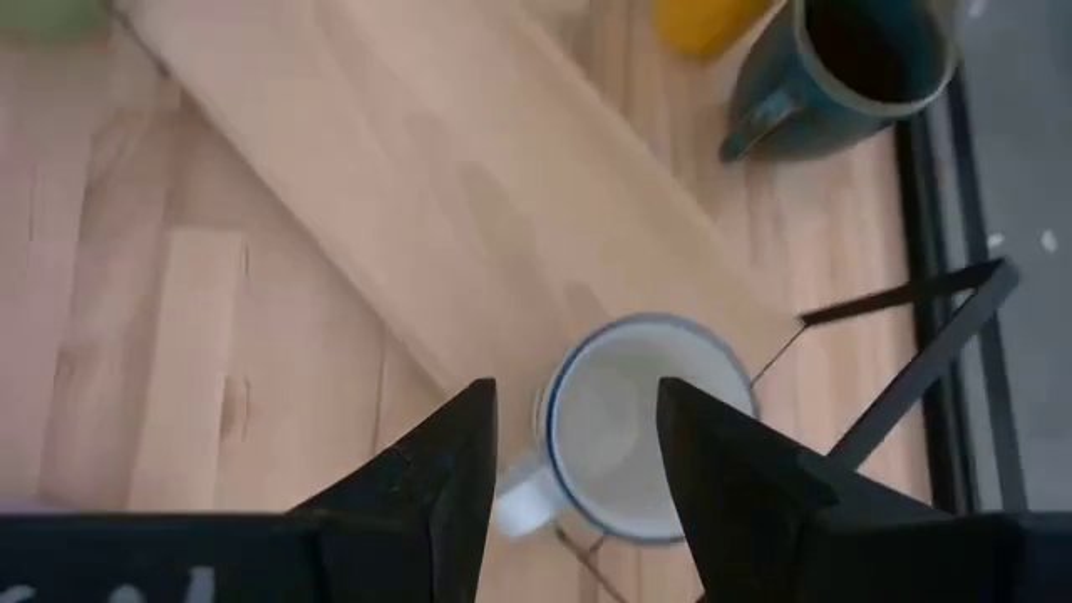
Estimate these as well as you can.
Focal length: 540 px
The real width of the handle seen at (530, 496) is roughly 3cm.
The camera sees the handle seen at (530, 496) at a depth of 21cm.
